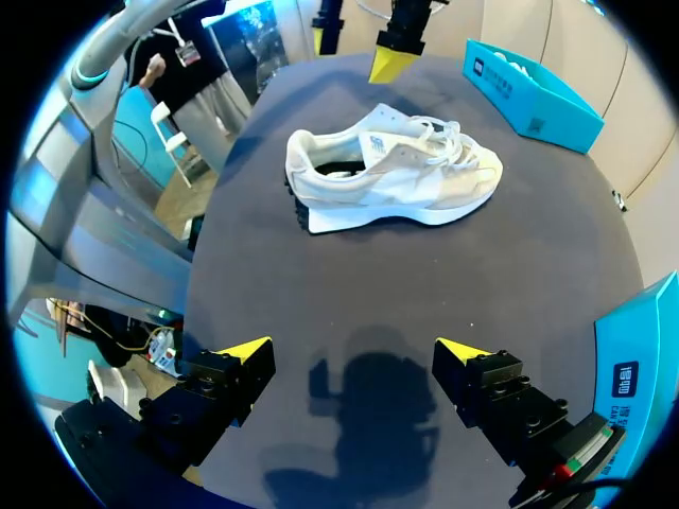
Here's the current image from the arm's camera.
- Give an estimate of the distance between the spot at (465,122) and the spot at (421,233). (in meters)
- 0.303 m or so.
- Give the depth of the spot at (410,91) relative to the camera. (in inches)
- Around 16.4 in.
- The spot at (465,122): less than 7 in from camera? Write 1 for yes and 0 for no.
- 0
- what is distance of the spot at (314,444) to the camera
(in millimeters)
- Depth: 190 mm.
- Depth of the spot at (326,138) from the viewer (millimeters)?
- Maybe 237 mm.
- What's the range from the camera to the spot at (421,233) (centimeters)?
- About 27.2 cm from the camera.
